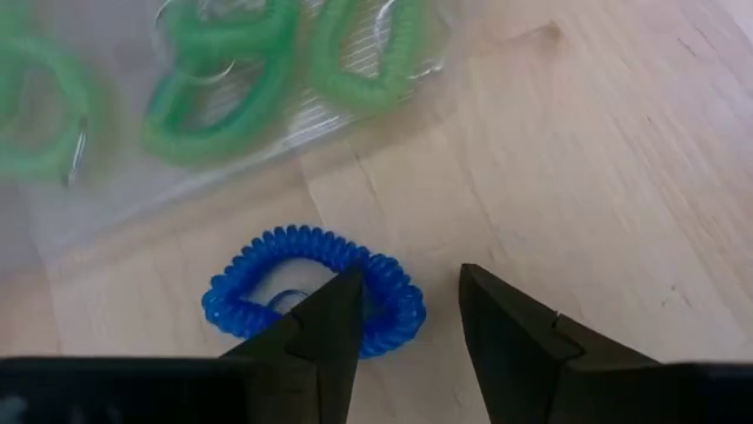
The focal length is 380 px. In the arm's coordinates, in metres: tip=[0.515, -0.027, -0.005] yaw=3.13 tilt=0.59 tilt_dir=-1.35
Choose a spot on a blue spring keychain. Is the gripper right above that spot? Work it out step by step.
Blue spring keychain: pixel (241, 317)
Going straight down, the gripper lands at: (414, 282)
Gap right in the image ≈ -0.046 m
Gap up in the image ≈ -0.010 m
Image right, in the arm's axes = (cos(yaw), sin(yaw)) = (cos(3.13), sin(3.13)) = (-1.000, 0.012)
Image up, in the arm's axes = (-sin(yaw), cos(yaw)) = (-0.012, -1.000)
Move = gap right × image right + gap up × image up = -0.046 × (-1.000, 0.012) + (-0.010) × (-0.012, -1.000) = (0.046, 0.009) m
Target = tip + move = (0.515, -0.027) + (0.046, 0.009) = (0.561, -0.018) m
Distance to move = √(0.046² + 0.009²) = 0.047 m
Lined up (within 0.02 m)? 0.047 ≥ 0.02, so no
